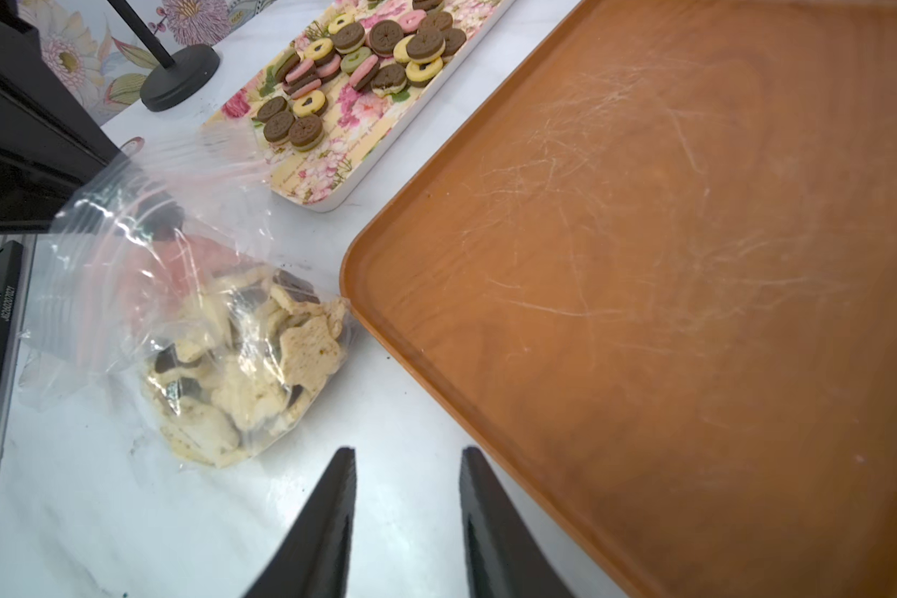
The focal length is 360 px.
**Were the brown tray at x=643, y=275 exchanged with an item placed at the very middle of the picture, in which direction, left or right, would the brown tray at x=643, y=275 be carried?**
left

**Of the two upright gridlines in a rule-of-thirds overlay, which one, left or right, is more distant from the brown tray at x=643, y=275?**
left

